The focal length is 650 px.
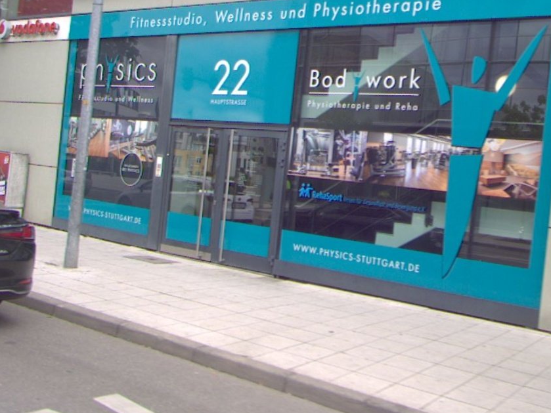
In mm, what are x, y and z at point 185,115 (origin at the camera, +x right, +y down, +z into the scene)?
(-1516, -1512, 11464)

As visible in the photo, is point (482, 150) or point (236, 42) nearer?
point (482, 150)

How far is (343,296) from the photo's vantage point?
8.99 meters

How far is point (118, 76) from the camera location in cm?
1264

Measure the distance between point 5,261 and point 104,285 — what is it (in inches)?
96.9

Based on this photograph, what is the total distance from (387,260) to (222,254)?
2.97 m

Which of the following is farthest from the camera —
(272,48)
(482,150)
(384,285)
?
(272,48)

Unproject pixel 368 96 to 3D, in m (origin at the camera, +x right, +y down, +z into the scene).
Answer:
(1.34, -1.53, 9.27)

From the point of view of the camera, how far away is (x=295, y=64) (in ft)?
32.8

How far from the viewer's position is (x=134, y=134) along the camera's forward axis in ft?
40.3

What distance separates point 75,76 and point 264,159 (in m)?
4.00

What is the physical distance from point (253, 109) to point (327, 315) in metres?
4.11

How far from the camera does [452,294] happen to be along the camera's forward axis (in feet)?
26.9

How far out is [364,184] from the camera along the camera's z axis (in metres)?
9.09

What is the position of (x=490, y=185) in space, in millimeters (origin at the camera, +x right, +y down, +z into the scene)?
(2717, -253, 7930)

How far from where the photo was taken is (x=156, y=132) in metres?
11.9

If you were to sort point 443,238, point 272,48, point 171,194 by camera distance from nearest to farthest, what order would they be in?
point 443,238 < point 272,48 < point 171,194

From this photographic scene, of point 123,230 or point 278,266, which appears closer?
point 278,266

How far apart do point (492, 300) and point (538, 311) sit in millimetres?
596

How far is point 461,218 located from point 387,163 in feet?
4.38

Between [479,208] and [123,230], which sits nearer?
[479,208]

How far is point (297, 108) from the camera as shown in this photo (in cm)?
1010

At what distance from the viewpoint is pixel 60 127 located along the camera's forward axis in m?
13.6
